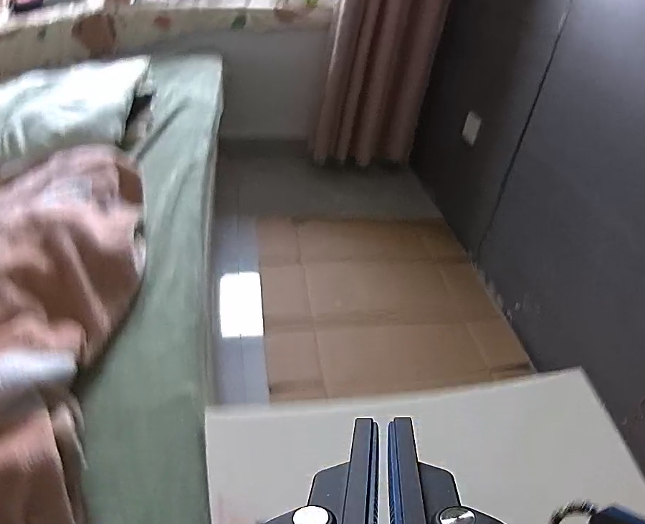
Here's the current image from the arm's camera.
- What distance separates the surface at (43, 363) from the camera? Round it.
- About 0.33 m from the camera.
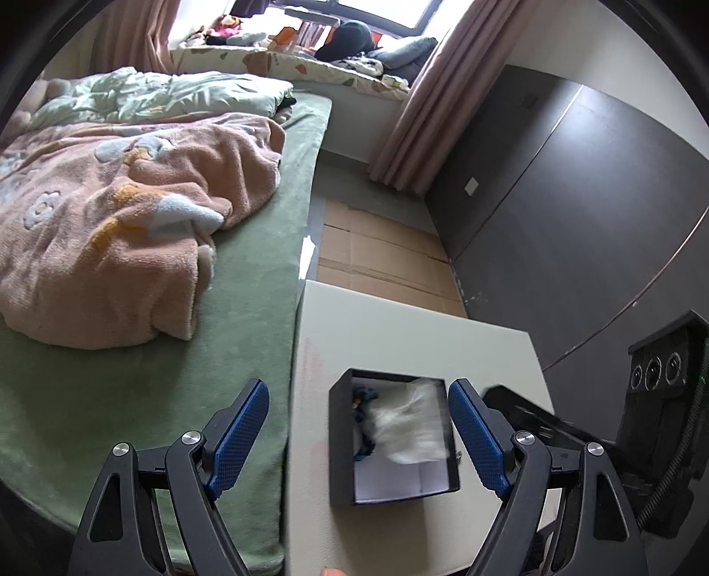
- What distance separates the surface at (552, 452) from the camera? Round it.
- About 0.07 m from the camera.
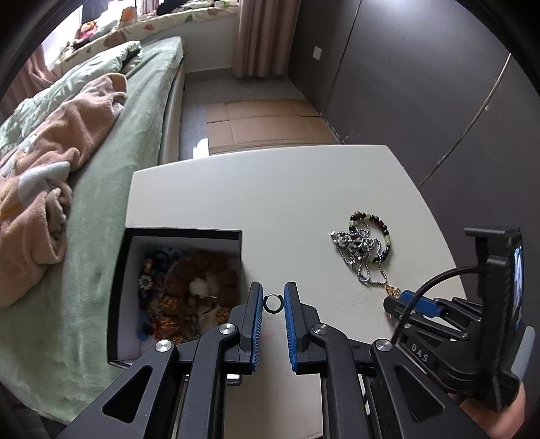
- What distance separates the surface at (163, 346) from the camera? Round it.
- About 0.06 m from the camera.
